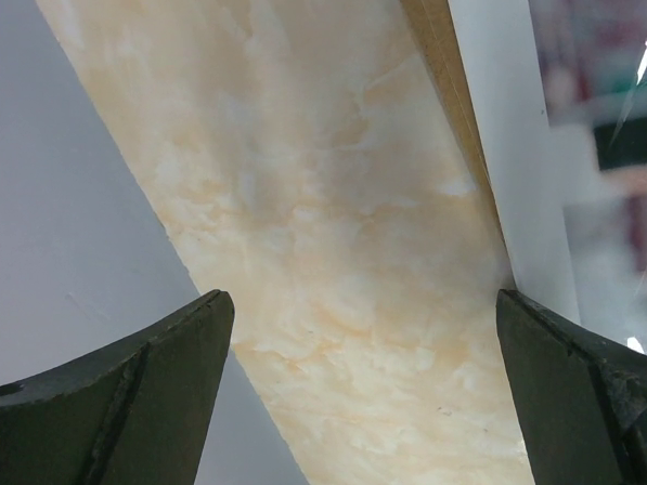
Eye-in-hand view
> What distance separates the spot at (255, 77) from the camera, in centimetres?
14.6 cm
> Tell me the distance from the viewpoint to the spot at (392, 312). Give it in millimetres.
172 mm
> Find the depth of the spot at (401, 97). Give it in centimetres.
12.7 cm
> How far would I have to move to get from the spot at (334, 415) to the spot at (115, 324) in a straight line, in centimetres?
12.2 cm
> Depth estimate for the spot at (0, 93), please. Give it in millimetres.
204 mm
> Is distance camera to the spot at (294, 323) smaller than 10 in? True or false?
true
